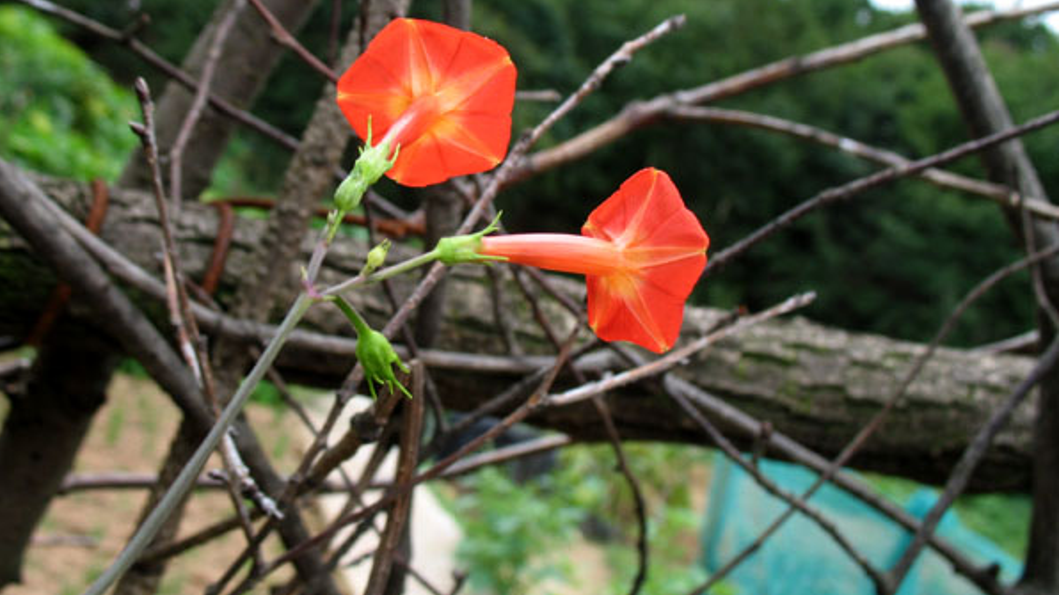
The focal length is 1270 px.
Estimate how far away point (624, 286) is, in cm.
16.2
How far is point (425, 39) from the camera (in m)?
0.17
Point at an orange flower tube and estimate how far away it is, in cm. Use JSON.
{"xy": [624, 260], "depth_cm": 16.2}
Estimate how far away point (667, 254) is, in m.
0.16
